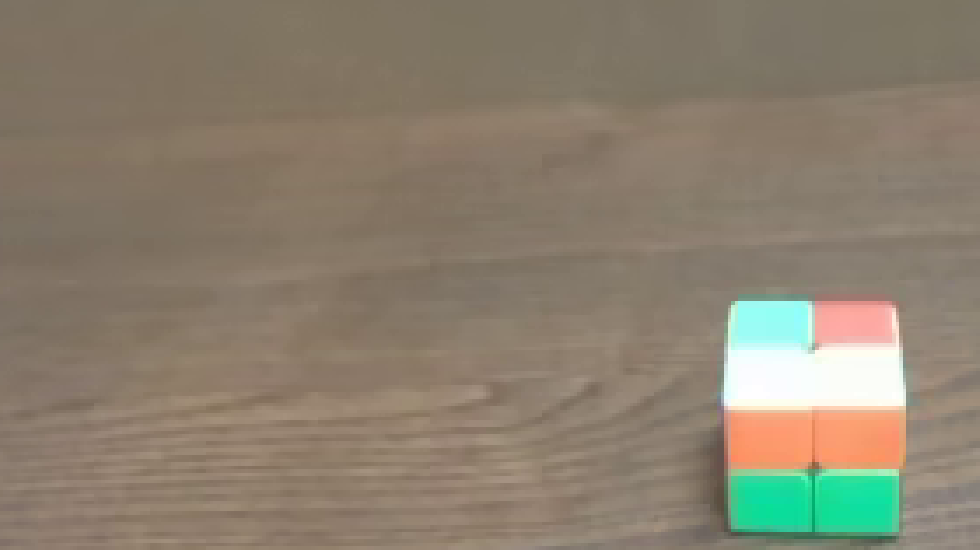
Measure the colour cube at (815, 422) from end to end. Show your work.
Real span ≈ 6.7 cm
Edges: (815, 303), (815, 534)
Span in pixels = 534 − 303 = 231 px
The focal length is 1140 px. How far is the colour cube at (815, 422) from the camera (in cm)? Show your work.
Distance from the camera = focal length × real span / span in pixels = 1140 × 6.7 / 231 = 33.1 cm
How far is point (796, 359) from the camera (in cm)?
32.0
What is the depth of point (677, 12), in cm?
58.2
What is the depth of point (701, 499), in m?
0.346
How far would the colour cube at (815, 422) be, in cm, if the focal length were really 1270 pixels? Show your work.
Distance from the camera = focal length × real span / span in pixels = 1270 × 6.7 / 231 = 36.8 cm
